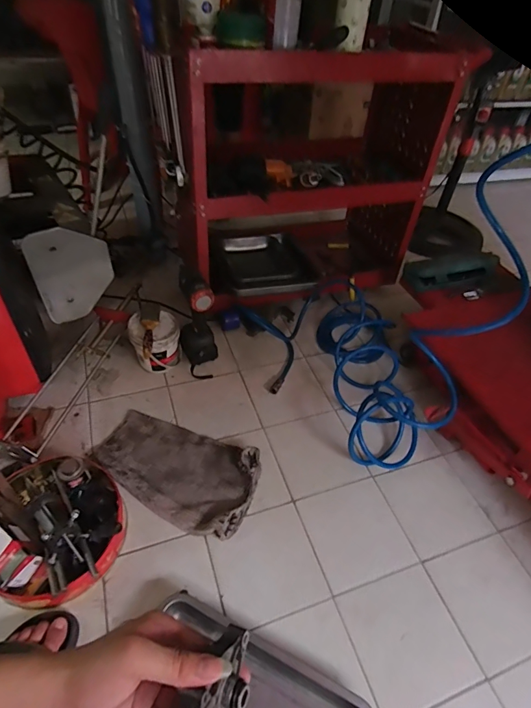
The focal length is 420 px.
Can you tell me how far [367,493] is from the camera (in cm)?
94.1

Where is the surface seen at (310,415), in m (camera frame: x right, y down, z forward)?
(0.115, 0.157, 1.081)

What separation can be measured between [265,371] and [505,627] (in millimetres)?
744

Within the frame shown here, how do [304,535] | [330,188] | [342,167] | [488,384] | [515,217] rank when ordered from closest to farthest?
[304,535] → [488,384] → [330,188] → [342,167] → [515,217]

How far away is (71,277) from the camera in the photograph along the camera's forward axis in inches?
37.37

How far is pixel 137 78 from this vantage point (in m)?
1.099

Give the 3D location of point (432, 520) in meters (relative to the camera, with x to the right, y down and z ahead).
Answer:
(0.356, 0.354, 0.901)

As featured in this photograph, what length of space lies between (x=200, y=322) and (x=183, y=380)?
16.5 centimetres

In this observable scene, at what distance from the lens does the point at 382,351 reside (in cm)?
118.1

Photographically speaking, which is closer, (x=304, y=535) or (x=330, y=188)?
(x=304, y=535)

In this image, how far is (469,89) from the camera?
1.417 m

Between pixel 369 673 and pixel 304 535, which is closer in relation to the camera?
pixel 369 673

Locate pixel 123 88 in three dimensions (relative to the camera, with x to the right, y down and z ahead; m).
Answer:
(-0.378, -0.709, 1.128)

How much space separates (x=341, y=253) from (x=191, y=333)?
64.1 cm

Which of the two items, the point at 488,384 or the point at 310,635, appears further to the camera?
the point at 488,384

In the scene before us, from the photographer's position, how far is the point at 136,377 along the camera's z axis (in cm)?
112.4

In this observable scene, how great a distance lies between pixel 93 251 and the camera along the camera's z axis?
3.084 feet

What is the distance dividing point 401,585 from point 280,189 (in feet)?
3.086

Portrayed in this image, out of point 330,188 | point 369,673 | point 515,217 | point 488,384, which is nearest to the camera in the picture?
point 369,673

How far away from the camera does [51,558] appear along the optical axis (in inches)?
28.59

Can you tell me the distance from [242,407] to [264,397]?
0.063 metres

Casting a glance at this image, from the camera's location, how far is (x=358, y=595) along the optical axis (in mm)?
794

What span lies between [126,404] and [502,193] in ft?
6.696
